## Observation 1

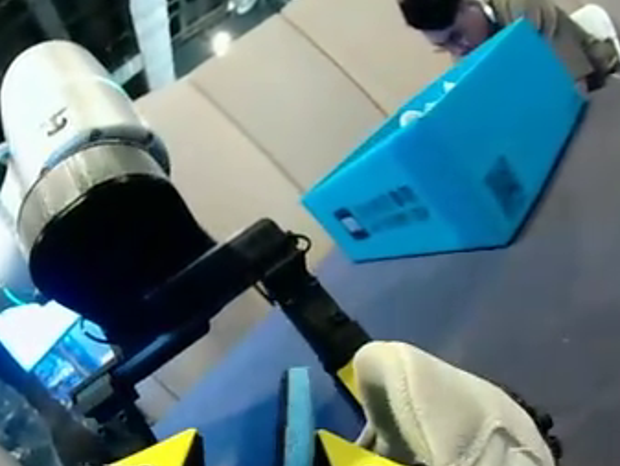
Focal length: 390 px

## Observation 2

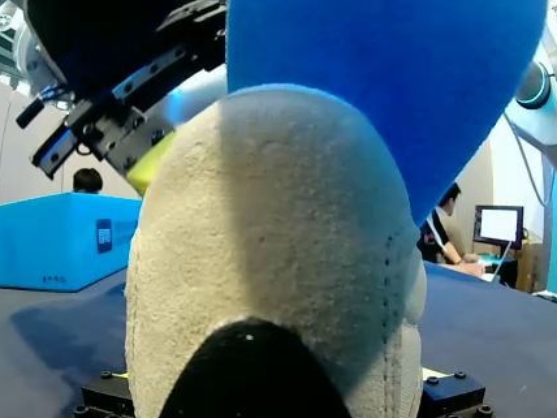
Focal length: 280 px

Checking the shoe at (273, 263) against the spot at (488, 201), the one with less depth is the shoe at (273, 263).
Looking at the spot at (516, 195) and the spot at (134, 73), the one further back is the spot at (516, 195).
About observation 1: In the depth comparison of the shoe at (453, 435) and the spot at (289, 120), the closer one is the shoe at (453, 435).
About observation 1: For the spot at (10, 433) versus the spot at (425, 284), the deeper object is the spot at (10, 433).
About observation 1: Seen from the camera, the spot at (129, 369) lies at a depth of 16.3 centimetres.
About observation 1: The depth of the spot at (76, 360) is 173.2 centimetres.
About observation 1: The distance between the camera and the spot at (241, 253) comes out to 16.9 centimetres.
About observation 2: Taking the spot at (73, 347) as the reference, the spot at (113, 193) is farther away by 222.3 centimetres.
